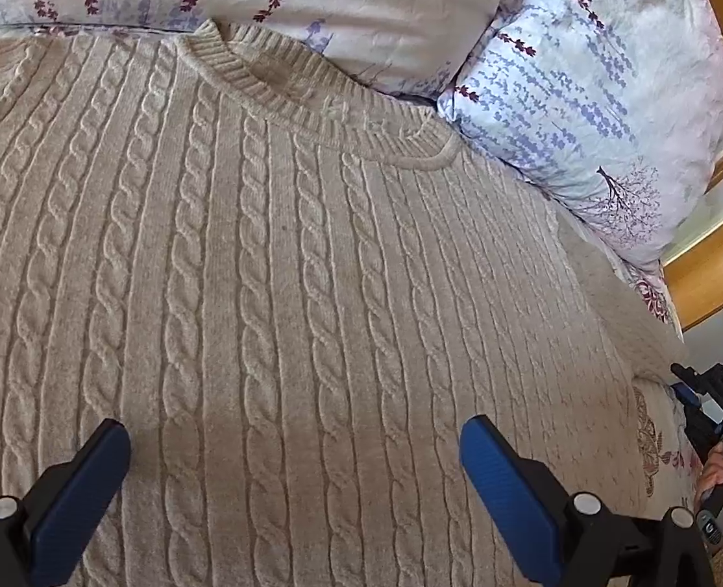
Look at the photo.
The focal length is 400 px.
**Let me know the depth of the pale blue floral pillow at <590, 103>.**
0.288 meters

